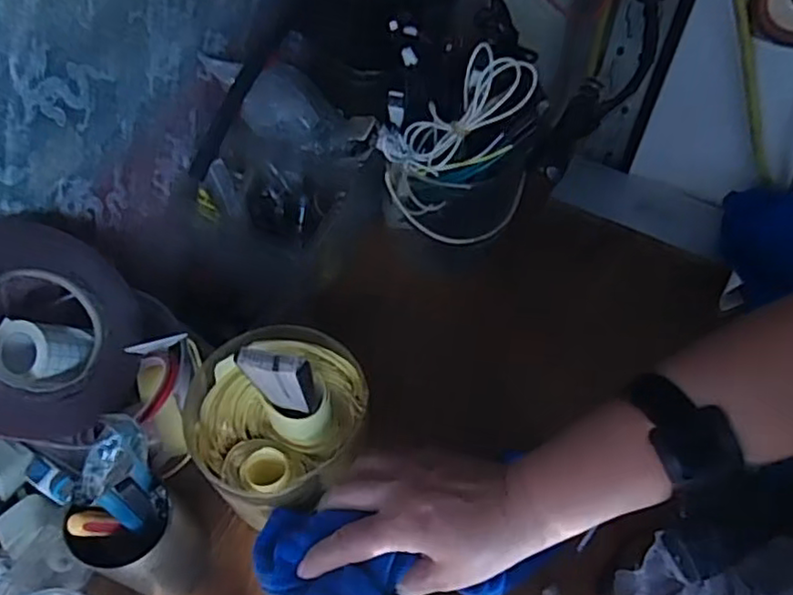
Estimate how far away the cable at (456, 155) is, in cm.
51.4
